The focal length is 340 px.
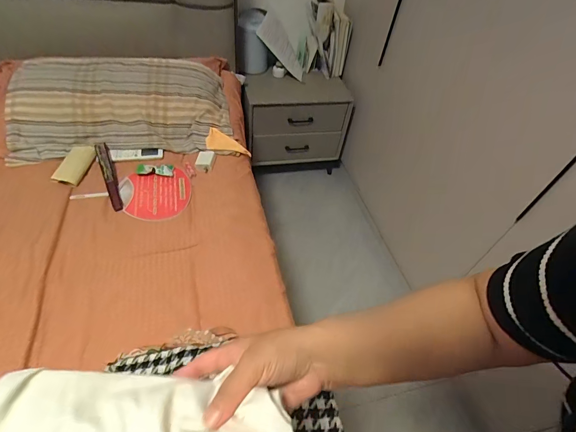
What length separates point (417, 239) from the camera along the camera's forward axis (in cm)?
155.4

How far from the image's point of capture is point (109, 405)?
0.865 ft

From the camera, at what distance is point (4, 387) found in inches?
10.15

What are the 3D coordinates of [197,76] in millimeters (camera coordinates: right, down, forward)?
(-348, -536, 1299)

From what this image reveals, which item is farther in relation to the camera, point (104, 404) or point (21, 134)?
point (21, 134)

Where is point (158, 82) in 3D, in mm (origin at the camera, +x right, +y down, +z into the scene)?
(-469, -486, 1228)

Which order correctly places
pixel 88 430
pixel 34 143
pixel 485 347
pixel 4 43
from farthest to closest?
pixel 4 43
pixel 34 143
pixel 485 347
pixel 88 430

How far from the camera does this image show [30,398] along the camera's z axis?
0.831 ft

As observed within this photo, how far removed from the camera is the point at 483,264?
3.054ft

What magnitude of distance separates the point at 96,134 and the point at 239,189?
1.723 feet

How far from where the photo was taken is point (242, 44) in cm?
157.8

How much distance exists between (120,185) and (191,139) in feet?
0.92

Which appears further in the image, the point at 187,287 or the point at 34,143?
the point at 34,143

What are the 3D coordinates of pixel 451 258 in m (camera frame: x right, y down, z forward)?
(0.751, 0.197, 1.550)

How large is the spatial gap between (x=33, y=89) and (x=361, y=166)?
4.033ft

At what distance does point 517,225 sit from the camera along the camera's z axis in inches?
32.97

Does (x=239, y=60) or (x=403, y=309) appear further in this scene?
(x=239, y=60)

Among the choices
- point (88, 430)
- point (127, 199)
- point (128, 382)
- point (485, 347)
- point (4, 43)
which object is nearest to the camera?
point (88, 430)

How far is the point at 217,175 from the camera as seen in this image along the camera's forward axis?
1067 millimetres

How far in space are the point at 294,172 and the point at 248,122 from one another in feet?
1.56

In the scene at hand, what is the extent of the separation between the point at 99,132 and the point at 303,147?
950 mm

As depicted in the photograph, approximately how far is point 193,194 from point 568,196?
943 millimetres

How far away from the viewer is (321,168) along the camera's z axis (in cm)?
197.6
